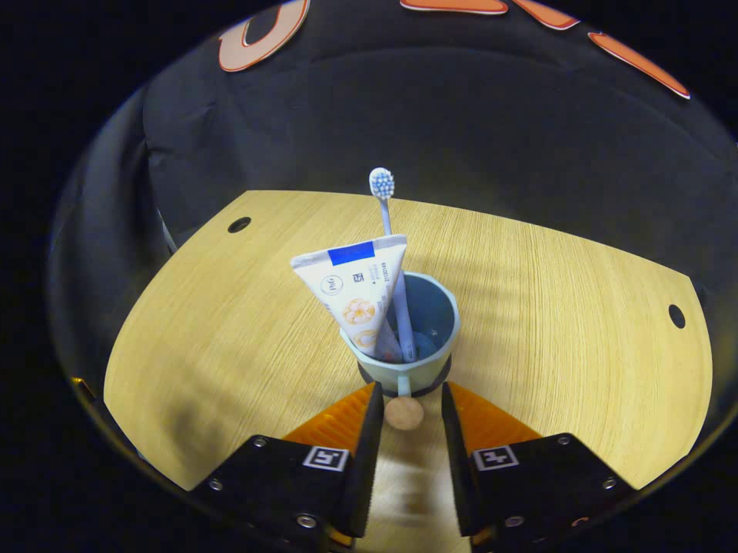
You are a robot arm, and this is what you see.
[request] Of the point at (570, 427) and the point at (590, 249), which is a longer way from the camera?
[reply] The point at (590, 249)
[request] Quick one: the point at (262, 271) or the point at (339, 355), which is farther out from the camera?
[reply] The point at (262, 271)
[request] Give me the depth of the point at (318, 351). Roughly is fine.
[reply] 9 inches
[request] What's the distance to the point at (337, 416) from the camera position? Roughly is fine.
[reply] 4 inches
